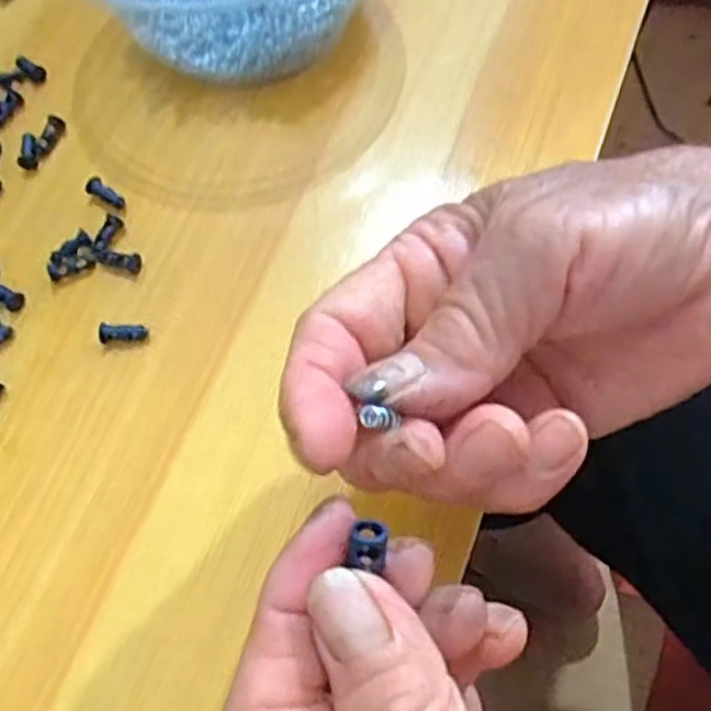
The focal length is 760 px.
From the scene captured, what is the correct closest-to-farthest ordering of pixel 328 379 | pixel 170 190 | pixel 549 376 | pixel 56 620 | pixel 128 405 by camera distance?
pixel 328 379 < pixel 549 376 < pixel 56 620 < pixel 128 405 < pixel 170 190

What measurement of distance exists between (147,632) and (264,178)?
6.72 inches

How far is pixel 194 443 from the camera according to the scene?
0.250m

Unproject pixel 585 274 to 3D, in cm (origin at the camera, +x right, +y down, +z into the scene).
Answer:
(5.1, -1.8, 16.6)

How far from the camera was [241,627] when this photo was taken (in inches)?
8.97

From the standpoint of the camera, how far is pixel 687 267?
172 mm

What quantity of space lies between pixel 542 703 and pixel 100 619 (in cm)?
54.5

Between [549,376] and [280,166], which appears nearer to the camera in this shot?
[549,376]

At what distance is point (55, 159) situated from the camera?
12.14 inches

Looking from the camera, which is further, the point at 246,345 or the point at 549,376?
the point at 246,345

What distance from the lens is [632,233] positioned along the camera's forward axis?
0.166 metres

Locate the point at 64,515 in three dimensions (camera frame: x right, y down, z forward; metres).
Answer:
(-0.094, 0.052, 0.244)

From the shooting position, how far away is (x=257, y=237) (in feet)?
0.938

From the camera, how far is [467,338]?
0.170 metres

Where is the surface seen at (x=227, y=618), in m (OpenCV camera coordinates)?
(-0.039, 0.080, 0.229)

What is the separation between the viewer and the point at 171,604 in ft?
0.752

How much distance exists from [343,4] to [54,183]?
0.135 metres

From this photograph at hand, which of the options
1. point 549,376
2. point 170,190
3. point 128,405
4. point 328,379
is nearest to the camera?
point 328,379

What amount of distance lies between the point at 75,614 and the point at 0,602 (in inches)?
1.00

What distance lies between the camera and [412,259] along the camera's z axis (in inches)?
7.54

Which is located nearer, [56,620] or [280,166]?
[56,620]

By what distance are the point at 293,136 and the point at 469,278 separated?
0.158 m

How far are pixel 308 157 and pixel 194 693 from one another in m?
0.196
